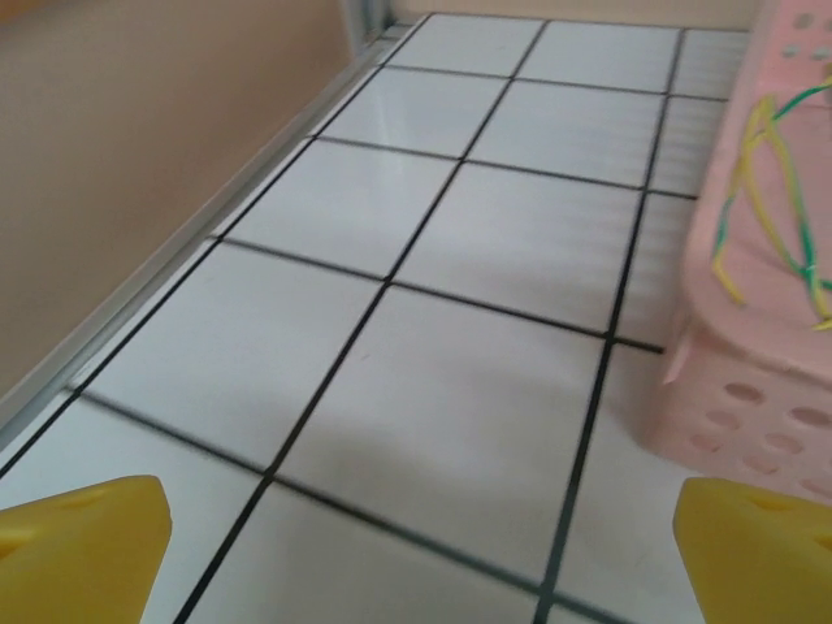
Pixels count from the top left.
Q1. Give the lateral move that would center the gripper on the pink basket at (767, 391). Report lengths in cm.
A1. 8.0 cm right.

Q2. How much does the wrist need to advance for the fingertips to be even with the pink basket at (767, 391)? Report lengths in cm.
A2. 2.9 cm.

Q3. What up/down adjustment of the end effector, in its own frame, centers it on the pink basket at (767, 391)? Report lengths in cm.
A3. 0.4 cm up.

